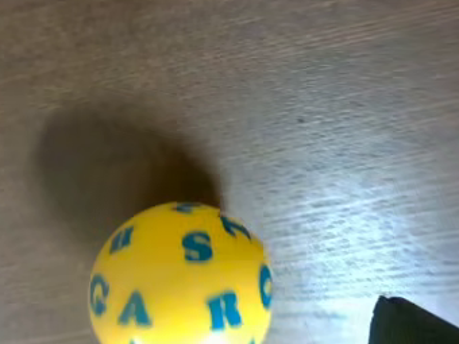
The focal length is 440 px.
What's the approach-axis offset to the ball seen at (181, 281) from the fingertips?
It's 3.3 cm.
